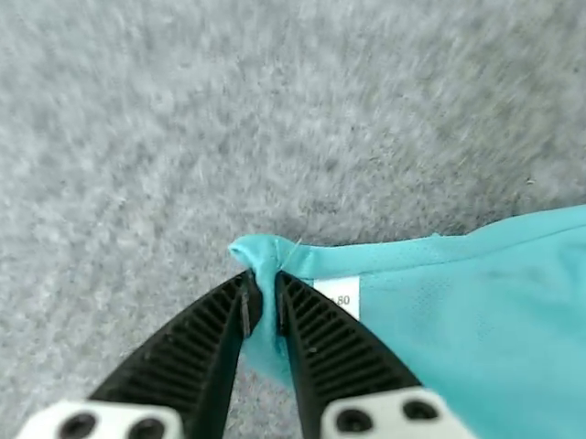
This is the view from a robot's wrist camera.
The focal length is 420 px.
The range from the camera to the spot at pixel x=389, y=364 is 0.09m.
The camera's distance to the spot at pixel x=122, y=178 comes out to 0.13m.
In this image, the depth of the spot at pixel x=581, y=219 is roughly 0.13m.
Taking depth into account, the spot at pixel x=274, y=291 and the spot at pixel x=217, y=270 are 0.02m apart.
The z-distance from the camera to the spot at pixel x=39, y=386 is 0.14m.
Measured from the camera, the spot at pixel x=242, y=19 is 0.12m away.
